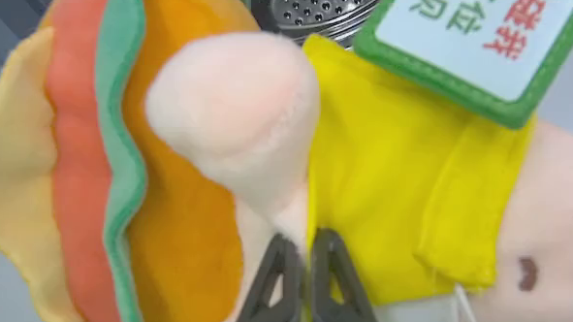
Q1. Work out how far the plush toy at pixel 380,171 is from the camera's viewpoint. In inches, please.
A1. Looks like 4.1 inches.

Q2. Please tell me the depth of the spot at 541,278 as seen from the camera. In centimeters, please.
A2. The depth is 9.8 centimeters.

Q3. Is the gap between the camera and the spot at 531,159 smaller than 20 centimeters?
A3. yes

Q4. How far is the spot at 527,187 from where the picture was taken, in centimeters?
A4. The spot at 527,187 sits about 9.8 centimeters away.

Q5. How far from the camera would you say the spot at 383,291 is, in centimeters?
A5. Looks like 10.1 centimeters.

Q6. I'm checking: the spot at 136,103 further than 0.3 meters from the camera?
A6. no

